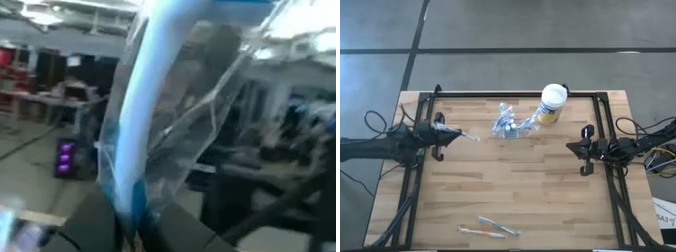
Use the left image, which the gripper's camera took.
Input: How far is the point at (184, 19) from where the picture was taken?
(1) 5.5 cm
(2) 12.5 cm
(3) 3.7 cm
(4) 8.3 cm
Output: 4
Input: How far back from the lens is the point at (329, 214)?
(1) 18.5 cm
(2) 37.8 cm
(3) 9.1 cm
(4) 77.0 cm
Output: 4
Input: Quick one: depth of the point at (145, 99)?
(1) 9.0 cm
(2) 3.1 cm
(3) 5.2 cm
(4) 15.4 cm
Output: 1
Input: what depth is the point at (82, 219) at
(1) 2.8 cm
(2) 5.7 cm
(3) 8.1 cm
(4) 4.0 cm
Output: 3
Input: Find the distance between the point at (154, 201) and the camera.
(1) 14.1 cm
(2) 4.1 cm
(3) 6.2 cm
(4) 9.4 cm
Output: 4
Input: Distance of the point at (229, 250) from the lens?
(1) 11.4 cm
(2) 7.2 cm
Output: 2
Input: Distance from camera to the point at (149, 194): does it exceed 6.3 cm?
(1) Yes
(2) No
Output: 1
